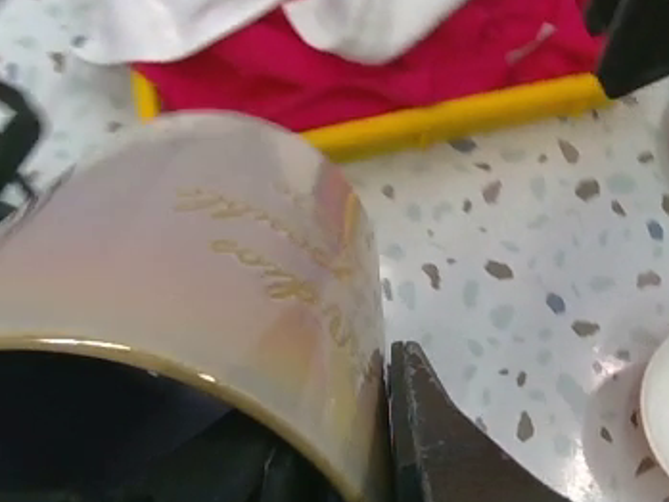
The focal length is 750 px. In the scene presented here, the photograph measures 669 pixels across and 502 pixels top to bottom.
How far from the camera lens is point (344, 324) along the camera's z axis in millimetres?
119

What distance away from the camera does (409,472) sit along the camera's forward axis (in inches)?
3.25

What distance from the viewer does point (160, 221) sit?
118mm

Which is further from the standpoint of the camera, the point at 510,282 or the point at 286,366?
the point at 510,282

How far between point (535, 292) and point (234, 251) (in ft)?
1.412

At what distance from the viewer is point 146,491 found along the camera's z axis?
0.078 m

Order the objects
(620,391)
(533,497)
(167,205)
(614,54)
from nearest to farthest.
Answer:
(533,497), (167,205), (614,54), (620,391)

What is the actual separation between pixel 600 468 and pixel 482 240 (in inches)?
6.79

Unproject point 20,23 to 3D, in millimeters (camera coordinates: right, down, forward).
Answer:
(-245, -178, 601)

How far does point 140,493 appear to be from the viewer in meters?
0.077

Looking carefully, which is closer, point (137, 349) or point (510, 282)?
point (137, 349)

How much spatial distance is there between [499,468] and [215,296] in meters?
0.044

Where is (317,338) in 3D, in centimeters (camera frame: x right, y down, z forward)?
(-0.2, 1.2, 10.9)

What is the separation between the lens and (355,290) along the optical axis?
0.132 meters

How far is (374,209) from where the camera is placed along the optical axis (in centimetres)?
53.9

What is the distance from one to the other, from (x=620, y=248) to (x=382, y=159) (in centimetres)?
18.6

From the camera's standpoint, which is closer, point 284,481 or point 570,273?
point 284,481

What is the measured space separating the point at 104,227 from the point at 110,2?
46.2cm

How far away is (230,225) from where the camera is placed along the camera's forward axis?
12.2cm

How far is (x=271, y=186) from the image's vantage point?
141 mm

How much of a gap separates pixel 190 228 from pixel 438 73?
416 millimetres

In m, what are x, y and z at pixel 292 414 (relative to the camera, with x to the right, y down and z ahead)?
(-0.005, 0.020, 0.092)

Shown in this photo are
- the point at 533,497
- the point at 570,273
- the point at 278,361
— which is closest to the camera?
the point at 533,497
